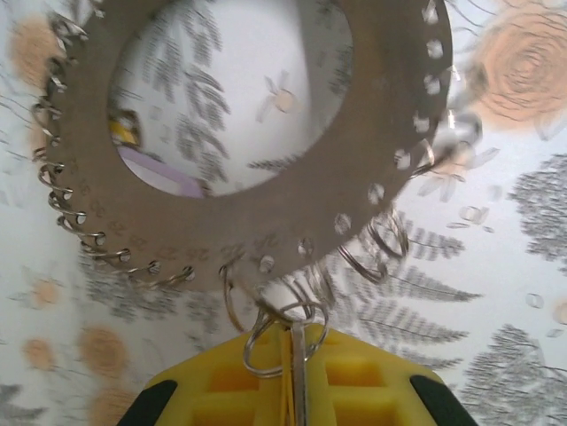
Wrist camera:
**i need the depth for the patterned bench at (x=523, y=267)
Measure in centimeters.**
Depth: 13.8 cm.

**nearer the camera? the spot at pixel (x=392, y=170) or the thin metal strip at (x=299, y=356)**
That's the thin metal strip at (x=299, y=356).

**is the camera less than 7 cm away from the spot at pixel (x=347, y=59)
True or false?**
false

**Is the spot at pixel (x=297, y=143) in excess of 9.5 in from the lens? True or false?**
false

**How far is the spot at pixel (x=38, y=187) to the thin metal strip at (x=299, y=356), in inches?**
6.4 in

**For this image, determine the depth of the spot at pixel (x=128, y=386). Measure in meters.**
The camera is 0.181 m from the spot at pixel (x=128, y=386).

